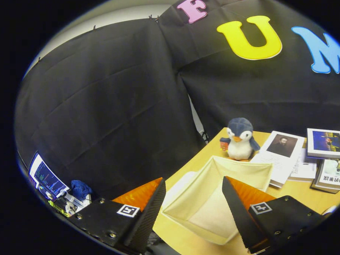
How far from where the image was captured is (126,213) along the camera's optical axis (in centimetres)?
6.1

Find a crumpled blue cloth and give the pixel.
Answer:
(81, 188)

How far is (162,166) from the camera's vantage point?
97.9 centimetres

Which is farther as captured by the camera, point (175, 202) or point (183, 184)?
point (183, 184)

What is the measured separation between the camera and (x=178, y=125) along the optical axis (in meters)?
1.010

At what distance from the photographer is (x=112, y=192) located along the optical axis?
29.84 inches

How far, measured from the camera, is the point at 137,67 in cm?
75.5

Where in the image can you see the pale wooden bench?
(298, 192)

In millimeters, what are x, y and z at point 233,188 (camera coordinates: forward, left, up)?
(95, -60, -71)

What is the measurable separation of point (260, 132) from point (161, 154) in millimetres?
738

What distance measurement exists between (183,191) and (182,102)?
841 millimetres

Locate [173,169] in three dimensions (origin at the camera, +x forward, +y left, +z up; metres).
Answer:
(1.046, -0.024, -0.430)

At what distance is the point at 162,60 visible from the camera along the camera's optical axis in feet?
2.753

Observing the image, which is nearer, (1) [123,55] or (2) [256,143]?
(2) [256,143]

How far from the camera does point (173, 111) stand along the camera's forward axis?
3.186 feet

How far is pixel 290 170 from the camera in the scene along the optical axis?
21.9cm

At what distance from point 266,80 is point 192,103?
701 millimetres

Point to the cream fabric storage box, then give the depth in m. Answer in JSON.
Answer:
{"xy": [211, 201], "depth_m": 0.331}

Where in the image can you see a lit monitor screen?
(45, 176)

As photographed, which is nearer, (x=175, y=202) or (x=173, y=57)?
(x=175, y=202)

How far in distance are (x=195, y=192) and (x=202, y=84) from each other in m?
0.817
